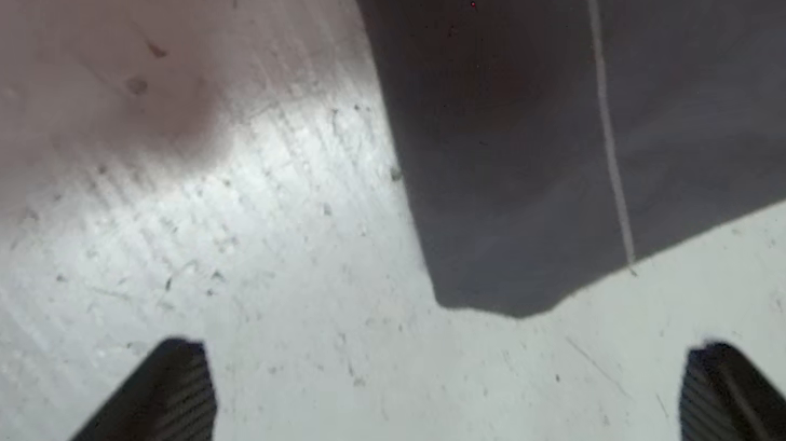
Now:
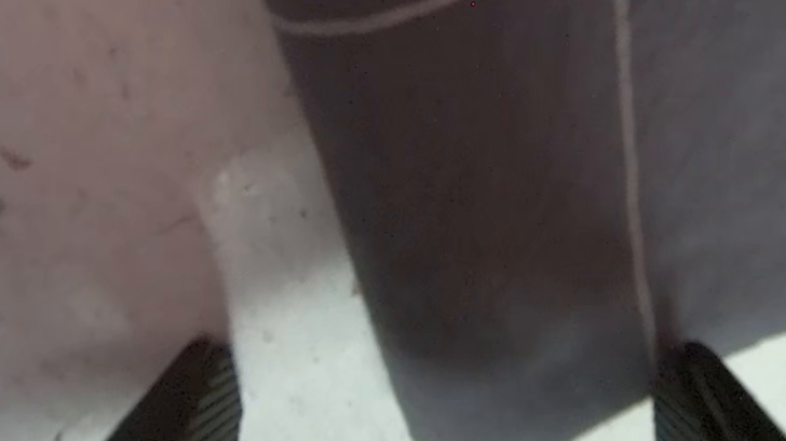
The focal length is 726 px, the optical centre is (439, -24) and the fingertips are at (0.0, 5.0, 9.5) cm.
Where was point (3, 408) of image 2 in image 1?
[132, 253]
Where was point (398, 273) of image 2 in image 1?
[426, 137]
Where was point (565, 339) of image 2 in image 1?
[554, 206]
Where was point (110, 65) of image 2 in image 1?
out of view
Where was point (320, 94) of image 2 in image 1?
out of view
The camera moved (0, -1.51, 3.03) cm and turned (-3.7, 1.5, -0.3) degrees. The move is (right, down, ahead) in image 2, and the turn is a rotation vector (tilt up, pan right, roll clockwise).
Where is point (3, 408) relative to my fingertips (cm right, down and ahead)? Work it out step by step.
Same point in image 1: (132, 253)
Lens distortion: small
Without the rotation = (132, 253) rotated by (3.7, -1.5, 0.3) degrees = (115, 202)
Disparity in y = 202 - 408 = -206 px
Pixels from centre = 202 - (-24) = 226 px
Depth = (focal length * move down - pixels from centre * move ahead) / disparity = (726 * (-1.51) - 226 * 3.03) / (-206) = (-1096.26 - 684.78) / (-206) = -1781.04 / (-206) = 8.6 cm
Right of the camera ≈ -5.2 cm
Down from the camera ≈ 4.8 cm
Offset = (right, down, depth) - fingertips = (-5.2, 4.8, 8.6) - (0.0, 5.0, 9.5) = (-5.2, -0.2, -0.9) cm
Between the fingers? no
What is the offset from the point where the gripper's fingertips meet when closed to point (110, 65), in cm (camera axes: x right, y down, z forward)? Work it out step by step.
Same point in image 1: out of view, so can't triangulate
Depth ≈ 7.5 cm
Right of the camera = (x - centre x) * depth / focal length = (110 - 439) * 7.5 / 726 = -3.4 cm
Down from the camera = (y - centre y) * depth / focal length = (65 - (-24)) * 7.5 / 726 = 0.9 cm
Offset = (right, down, depth) - fingertips = (-3.4, 0.9, 7.5) - (0.0, 5.0, 9.5) = (-3.4, -4.1, -2.0) cm
Between the fingers? no
